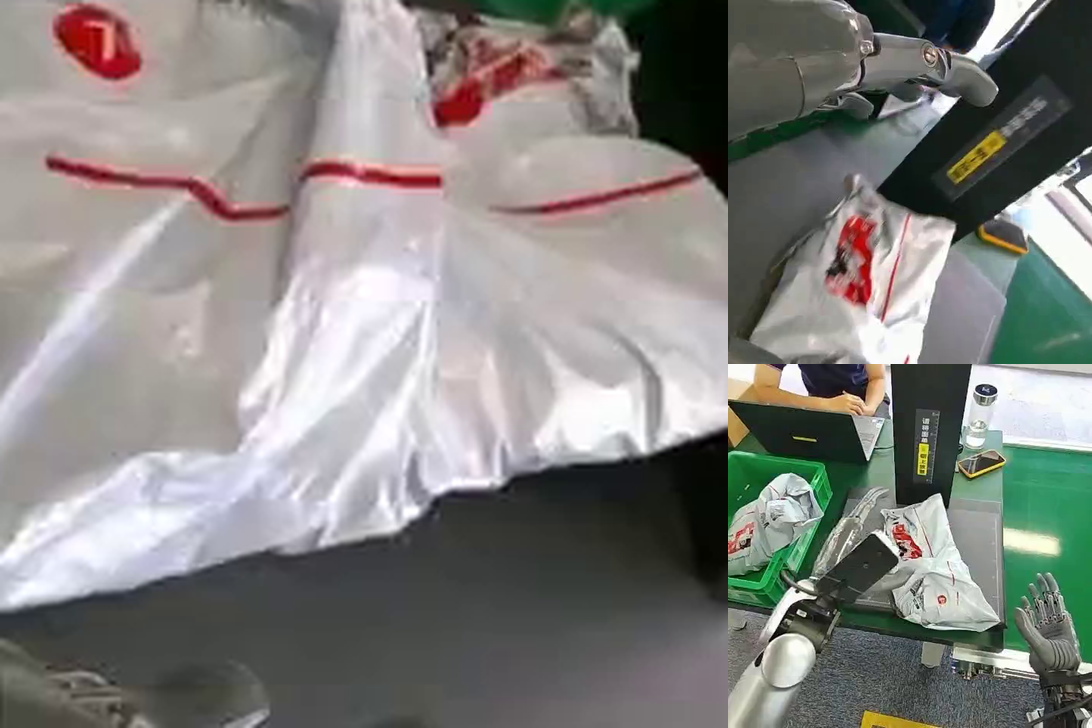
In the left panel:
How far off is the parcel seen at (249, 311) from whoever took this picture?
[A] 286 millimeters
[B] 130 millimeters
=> A
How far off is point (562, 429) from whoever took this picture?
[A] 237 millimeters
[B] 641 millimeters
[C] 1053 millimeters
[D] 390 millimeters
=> D
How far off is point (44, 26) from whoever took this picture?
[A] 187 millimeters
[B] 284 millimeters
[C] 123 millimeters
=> B
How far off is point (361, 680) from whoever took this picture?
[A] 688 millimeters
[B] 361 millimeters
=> B
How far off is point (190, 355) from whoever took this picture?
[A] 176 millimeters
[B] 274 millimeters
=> B
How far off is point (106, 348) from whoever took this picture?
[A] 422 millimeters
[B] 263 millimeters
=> B
